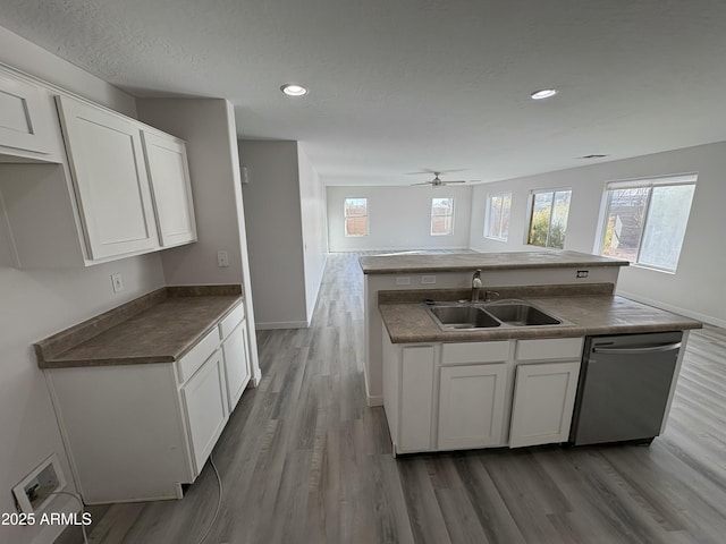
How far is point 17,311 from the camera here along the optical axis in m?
1.33

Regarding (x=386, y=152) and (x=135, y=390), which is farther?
(x=386, y=152)

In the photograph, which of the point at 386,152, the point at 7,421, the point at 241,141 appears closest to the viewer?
the point at 7,421

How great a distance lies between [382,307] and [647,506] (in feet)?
5.94

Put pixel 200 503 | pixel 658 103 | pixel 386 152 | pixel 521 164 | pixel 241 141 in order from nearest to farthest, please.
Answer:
pixel 200 503 < pixel 658 103 < pixel 241 141 < pixel 386 152 < pixel 521 164

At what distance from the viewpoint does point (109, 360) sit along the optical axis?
4.78ft

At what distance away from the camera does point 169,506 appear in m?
1.61

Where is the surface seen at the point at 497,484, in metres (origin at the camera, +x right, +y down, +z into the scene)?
(0.80, 1.26, 1.73)

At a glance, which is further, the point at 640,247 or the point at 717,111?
the point at 640,247

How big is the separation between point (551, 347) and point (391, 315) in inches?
38.3

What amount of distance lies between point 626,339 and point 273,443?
7.77ft

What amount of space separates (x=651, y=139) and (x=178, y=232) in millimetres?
5125

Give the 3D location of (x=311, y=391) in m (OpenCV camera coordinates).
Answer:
(-0.47, 1.08, 2.64)

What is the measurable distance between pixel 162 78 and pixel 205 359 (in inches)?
68.7

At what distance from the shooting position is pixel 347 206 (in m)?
9.92

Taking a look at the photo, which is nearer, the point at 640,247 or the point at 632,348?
the point at 632,348

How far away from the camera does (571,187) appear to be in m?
5.97

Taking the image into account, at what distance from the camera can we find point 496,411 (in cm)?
183

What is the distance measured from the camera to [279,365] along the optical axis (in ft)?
10.1

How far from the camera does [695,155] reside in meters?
3.90

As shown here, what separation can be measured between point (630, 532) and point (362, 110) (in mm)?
3053

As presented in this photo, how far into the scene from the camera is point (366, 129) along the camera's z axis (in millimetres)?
2922

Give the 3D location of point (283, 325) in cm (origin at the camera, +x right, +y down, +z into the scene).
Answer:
(-108, 73, 396)
